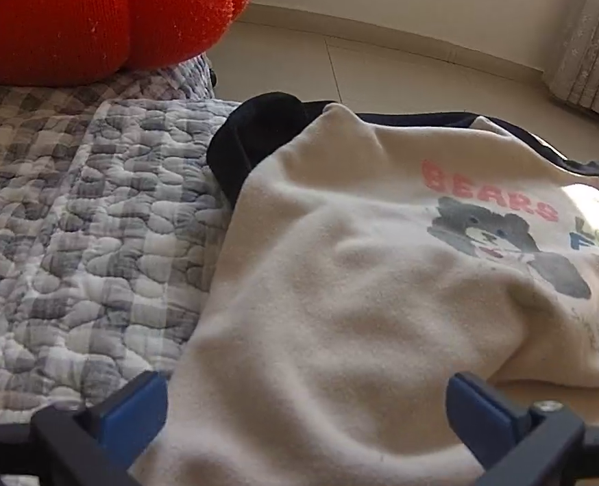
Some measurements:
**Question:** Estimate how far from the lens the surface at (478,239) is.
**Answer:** 28.6 cm

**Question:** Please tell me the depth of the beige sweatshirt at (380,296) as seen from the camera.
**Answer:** 19.7 cm

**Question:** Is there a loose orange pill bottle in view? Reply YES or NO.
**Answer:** NO

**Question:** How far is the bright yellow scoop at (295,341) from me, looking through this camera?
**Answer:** No bright yellow scoop in view

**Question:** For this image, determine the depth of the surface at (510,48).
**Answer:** 210.6 cm

